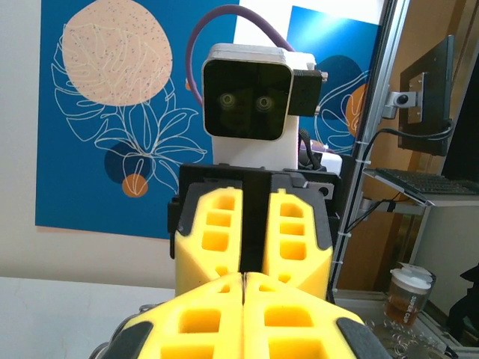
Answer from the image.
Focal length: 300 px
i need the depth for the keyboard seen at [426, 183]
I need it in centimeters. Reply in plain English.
From the viewpoint of this photo, the keyboard seen at [426, 183] is 73.1 centimeters away.
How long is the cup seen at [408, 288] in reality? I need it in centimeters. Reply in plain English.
Measured end to end, the cup seen at [408, 288] is approximately 13.7 centimeters.
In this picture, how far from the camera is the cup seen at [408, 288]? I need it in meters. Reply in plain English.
The camera is separated from the cup seen at [408, 288] by 0.758 meters.
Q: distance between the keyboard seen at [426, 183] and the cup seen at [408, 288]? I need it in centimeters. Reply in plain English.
The distance separating the keyboard seen at [426, 183] and the cup seen at [408, 288] is roughly 27.6 centimeters.
